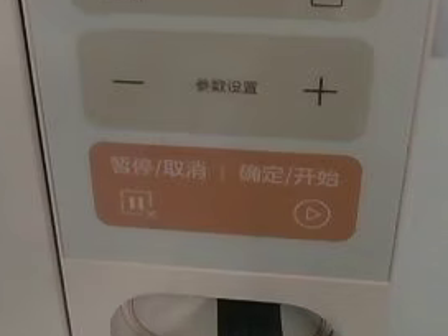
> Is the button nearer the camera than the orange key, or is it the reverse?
the orange key
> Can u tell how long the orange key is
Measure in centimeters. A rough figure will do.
6 cm
